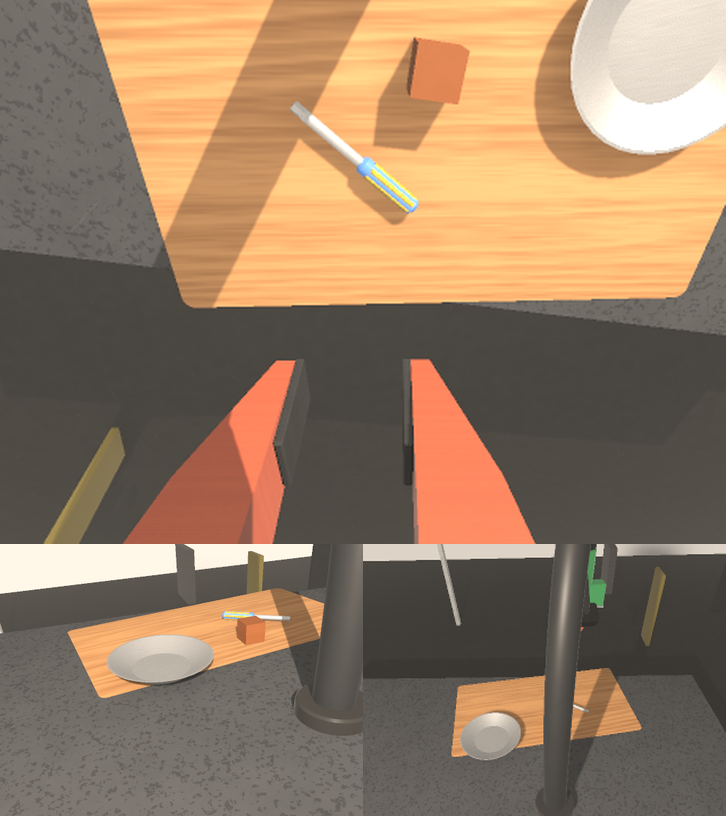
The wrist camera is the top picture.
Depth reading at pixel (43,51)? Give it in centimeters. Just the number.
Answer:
34.2
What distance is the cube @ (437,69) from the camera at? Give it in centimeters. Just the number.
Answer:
30.6
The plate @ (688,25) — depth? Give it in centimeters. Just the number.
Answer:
31.2
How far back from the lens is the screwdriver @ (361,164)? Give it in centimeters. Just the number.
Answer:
36.9
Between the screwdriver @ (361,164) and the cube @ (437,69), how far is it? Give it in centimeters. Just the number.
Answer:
9.7
